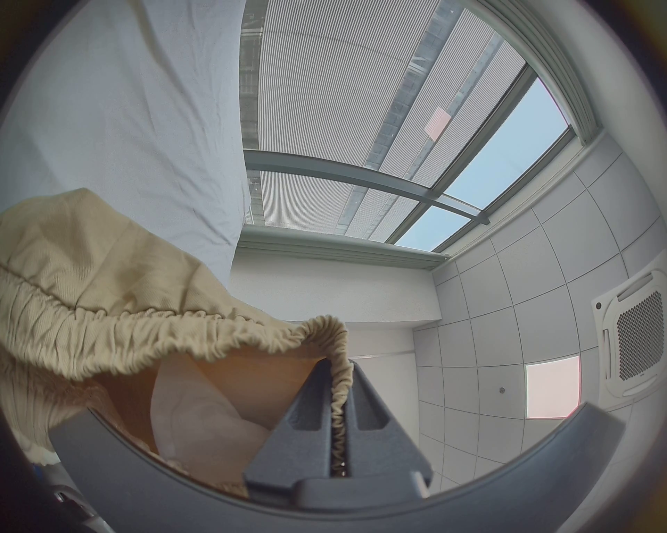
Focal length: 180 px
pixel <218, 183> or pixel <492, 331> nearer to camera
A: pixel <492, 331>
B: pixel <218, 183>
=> B: pixel <218, 183>
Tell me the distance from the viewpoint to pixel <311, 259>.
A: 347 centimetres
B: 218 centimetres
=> B: 218 centimetres
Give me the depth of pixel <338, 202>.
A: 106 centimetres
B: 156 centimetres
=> B: 156 centimetres
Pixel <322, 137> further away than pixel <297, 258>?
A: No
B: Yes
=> A: No
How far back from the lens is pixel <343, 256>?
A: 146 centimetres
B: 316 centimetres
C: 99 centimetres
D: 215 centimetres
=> D: 215 centimetres
